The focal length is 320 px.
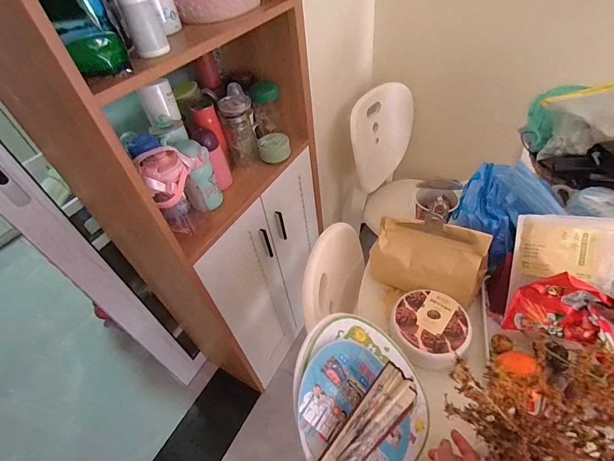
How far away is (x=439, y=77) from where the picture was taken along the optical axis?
56.03 inches

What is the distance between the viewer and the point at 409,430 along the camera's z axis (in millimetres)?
468

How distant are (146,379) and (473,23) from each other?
6.369 feet

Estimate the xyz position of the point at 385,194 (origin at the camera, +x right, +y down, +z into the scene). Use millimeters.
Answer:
(332, -153, 1369)

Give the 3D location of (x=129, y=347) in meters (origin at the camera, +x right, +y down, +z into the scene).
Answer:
(-0.782, 0.517, 1.420)

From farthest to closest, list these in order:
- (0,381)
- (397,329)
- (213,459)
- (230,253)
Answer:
(0,381) > (213,459) > (230,253) > (397,329)

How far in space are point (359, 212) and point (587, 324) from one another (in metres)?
0.913

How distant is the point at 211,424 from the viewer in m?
1.186

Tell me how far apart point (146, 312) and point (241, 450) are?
0.584m

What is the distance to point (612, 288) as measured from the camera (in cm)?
54.1

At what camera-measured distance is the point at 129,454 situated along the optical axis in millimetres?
1149

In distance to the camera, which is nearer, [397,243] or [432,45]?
[397,243]

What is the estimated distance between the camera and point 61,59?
1.292ft

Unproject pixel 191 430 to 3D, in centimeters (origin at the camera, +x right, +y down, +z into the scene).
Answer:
(-42.2, 73.1, 117.9)

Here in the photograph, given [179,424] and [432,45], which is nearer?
[179,424]

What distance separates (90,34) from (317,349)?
0.548 m

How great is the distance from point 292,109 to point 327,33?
0.256 meters

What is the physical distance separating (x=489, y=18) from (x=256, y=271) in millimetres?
1312

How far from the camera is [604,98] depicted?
69.7 cm

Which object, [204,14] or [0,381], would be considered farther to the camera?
[0,381]

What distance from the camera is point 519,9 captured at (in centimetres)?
121.7

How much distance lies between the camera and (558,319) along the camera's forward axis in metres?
0.502

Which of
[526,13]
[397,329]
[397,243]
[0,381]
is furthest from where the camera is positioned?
[0,381]
